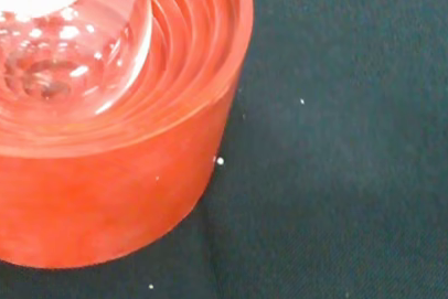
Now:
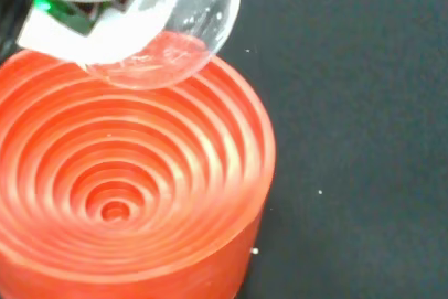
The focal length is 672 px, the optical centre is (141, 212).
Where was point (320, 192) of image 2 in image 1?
[302, 101]
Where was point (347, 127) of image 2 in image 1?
[338, 32]
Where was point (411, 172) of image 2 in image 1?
[408, 87]
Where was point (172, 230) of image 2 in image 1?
[117, 112]
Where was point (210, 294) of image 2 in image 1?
[158, 194]
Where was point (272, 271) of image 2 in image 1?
[237, 186]
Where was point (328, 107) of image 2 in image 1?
[318, 9]
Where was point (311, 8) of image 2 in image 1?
out of view
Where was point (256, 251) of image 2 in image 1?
[221, 161]
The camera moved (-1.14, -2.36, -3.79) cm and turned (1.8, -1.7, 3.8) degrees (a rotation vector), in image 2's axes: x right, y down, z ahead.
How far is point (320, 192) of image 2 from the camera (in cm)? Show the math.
Match in image 1: (302, 101)
Lens distortion: small
Without the rotation = (302, 101) rotated by (-1.8, 1.7, -3.8) degrees = (315, 111)
Parallax in y = 111 - 192 = -81 px
Pixels from centre = 111 - 212 = -101 px
Depth = (focal length * move down - pixels from centre * move ahead) / parallax = (672 * (-2.36) - (-101) * (-3.79)) / (-81) = (-1585.92 - 382.79) / (-81) = -1968.71 / (-81) = 24.3 cm
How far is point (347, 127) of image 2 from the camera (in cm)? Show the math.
Match in image 1: (338, 32)
Lens distortion: small
Without the rotation = (338, 32) rotated by (-1.8, 1.7, -3.8) degrees = (346, 40)
Parallax in y = 40 - 127 = -87 px
Pixels from centre = 40 - 212 = -172 px
Depth = (focal length * move down - pixels from centre * move ahead) / parallax = (672 * (-2.36) - (-172) * (-3.79)) / (-87) = (-1585.92 - 651.88) / (-87) = -2237.8 / (-87) = 25.7 cm
